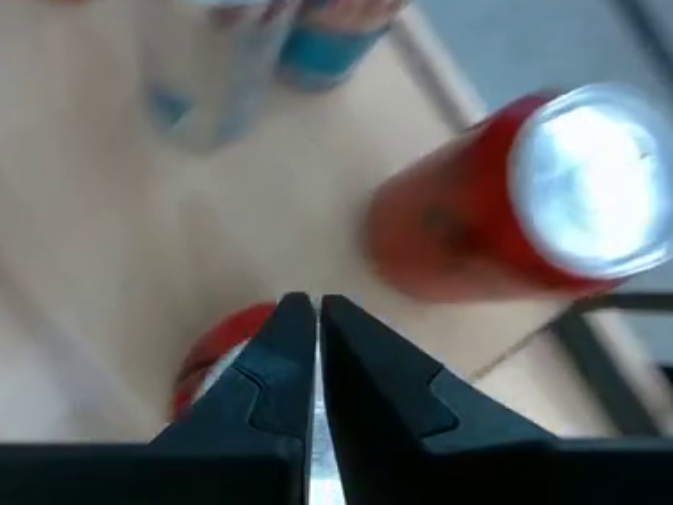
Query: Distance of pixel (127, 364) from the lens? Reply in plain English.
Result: The camera is 9.7 inches from pixel (127, 364).
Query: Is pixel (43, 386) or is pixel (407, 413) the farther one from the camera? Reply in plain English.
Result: Farther: pixel (43, 386)
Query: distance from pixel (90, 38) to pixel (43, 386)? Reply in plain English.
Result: It's about 6.7 inches.
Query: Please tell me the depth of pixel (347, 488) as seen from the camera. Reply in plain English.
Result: The camera is 3.5 inches from pixel (347, 488).
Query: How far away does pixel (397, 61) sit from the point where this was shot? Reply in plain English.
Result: About 11.5 inches.
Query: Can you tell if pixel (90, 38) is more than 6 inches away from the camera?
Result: yes
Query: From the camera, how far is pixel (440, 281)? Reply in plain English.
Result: Around 9.0 inches.
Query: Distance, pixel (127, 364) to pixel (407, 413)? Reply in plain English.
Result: Just about 8.2 inches.
